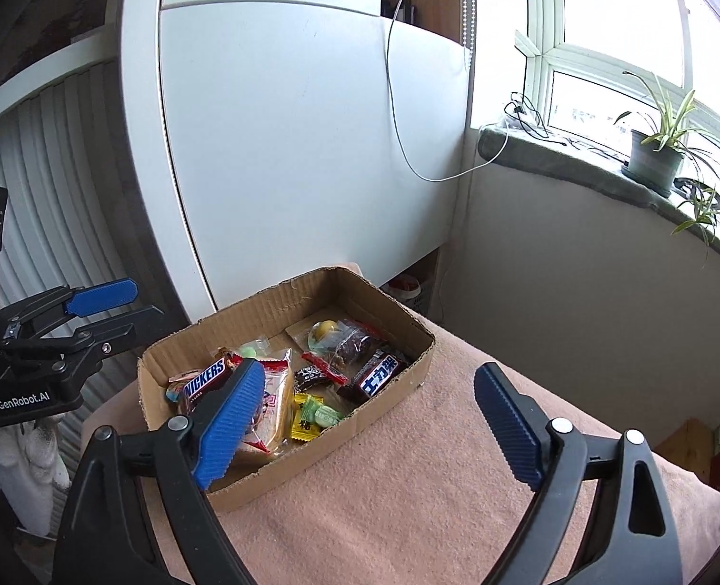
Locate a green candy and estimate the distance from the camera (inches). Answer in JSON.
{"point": [325, 415], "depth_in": 9.9}

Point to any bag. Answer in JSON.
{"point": [325, 330]}

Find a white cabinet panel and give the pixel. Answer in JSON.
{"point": [294, 150]}

